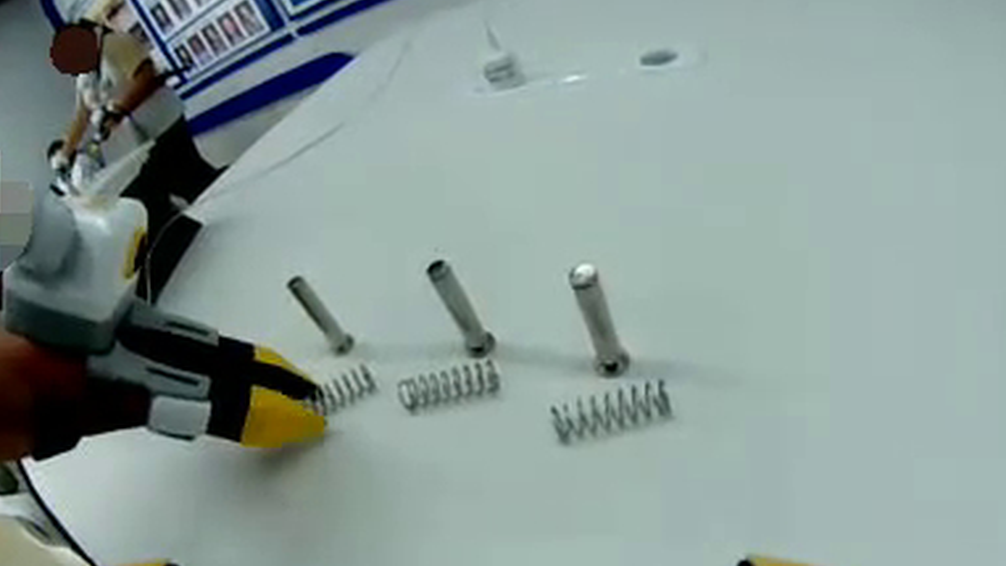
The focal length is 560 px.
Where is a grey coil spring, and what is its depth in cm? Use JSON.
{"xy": [635, 406], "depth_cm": 22.7}
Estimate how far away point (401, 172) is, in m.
0.52
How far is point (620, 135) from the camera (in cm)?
40.9
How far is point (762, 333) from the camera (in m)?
0.23
